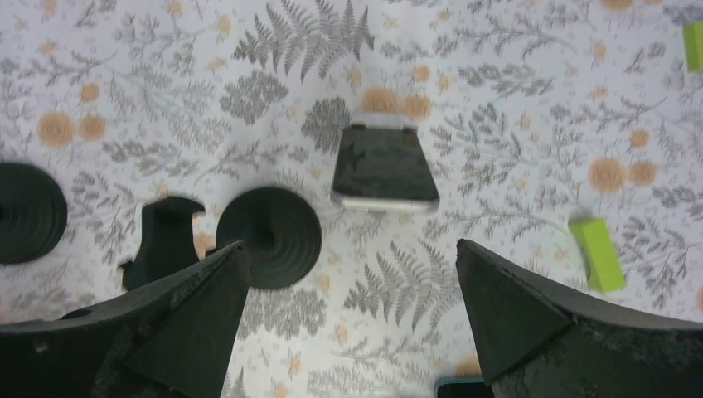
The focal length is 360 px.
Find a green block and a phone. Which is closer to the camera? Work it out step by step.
Green block: pixel (589, 230), depth ≈ 36.9 cm
Phone: pixel (384, 182), depth ≈ 24.3 cm
Depths: 24.3 < 36.9
Closer to the camera: phone
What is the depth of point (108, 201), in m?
0.393
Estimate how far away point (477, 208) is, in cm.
39.4
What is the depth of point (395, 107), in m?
0.394
